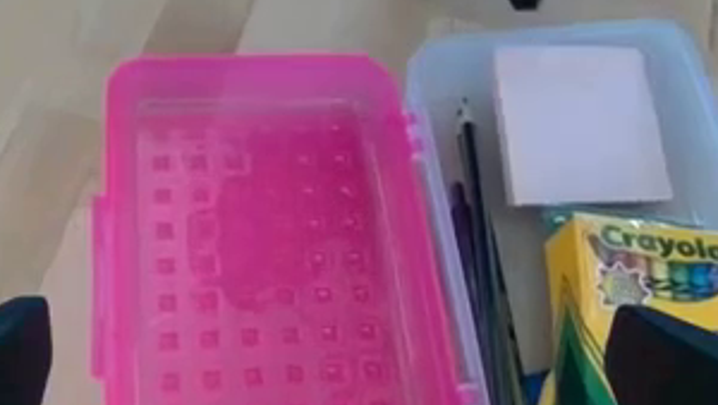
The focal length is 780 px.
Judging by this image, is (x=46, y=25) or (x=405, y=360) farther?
(x=46, y=25)

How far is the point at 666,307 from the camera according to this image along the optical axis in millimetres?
306

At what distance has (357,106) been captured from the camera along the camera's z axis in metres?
0.384

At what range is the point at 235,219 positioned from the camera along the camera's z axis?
1.154ft

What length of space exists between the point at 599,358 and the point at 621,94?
13.8cm

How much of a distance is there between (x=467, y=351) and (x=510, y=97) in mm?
125

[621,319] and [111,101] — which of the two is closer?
[621,319]

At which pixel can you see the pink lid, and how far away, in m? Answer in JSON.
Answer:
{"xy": [283, 327], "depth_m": 0.333}

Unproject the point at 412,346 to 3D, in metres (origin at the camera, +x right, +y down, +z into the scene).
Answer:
(0.022, 0.061, 0.336)

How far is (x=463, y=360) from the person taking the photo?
0.308 meters

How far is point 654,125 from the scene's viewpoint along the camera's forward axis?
37.6 centimetres

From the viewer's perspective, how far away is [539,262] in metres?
0.355

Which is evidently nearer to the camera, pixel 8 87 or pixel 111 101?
pixel 111 101

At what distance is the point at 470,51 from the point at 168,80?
14.3 cm

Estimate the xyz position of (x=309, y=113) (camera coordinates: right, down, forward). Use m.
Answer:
(-0.025, -0.044, 0.383)

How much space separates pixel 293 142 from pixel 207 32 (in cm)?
8.5

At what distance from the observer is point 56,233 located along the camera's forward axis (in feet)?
1.146

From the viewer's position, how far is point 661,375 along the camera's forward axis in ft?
0.325
